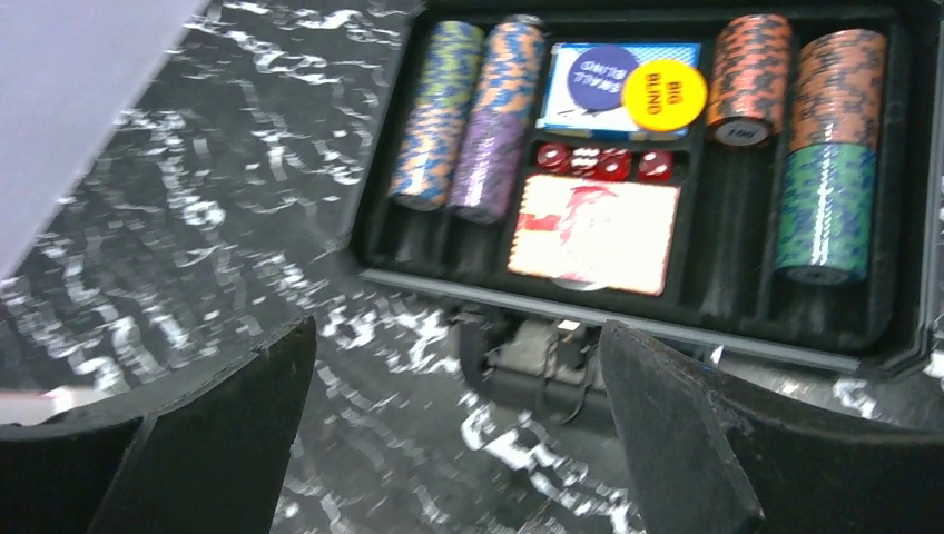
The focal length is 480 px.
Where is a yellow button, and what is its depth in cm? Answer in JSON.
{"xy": [665, 96], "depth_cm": 29.7}
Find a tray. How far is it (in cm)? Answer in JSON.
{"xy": [377, 211], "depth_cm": 33.7}
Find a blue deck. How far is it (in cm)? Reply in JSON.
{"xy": [562, 111], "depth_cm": 32.2}
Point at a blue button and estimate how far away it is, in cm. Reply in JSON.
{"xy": [596, 69], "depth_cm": 31.9}
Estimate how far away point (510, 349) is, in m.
0.323
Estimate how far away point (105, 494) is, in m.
0.063
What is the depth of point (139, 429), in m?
0.069
